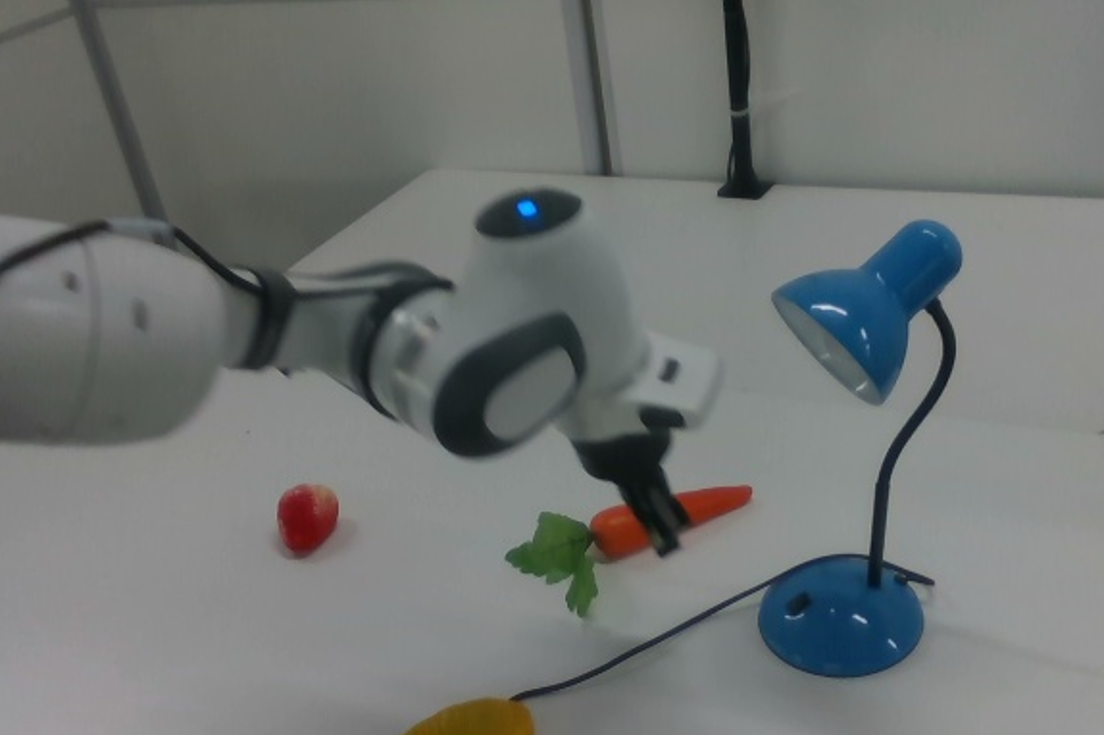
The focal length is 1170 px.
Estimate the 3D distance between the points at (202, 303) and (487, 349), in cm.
18.4
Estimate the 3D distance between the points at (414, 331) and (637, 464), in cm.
21.0
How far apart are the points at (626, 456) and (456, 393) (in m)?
0.182
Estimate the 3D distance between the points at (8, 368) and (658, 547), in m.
0.558
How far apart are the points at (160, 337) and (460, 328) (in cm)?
20.1
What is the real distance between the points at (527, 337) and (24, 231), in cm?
28.8
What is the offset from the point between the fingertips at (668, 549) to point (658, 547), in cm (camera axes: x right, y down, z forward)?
-0.9, -0.3, -1.6
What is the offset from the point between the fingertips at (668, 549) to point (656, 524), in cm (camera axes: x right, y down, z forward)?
-1.4, -2.8, -9.1
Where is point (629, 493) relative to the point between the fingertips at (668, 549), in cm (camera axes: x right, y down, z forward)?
-3.4, -5.1, -8.4
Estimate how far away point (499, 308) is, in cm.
71.6
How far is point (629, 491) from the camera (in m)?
0.895
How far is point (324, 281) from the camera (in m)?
0.762
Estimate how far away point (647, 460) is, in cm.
85.9
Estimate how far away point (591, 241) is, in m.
0.738
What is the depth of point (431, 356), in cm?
71.2
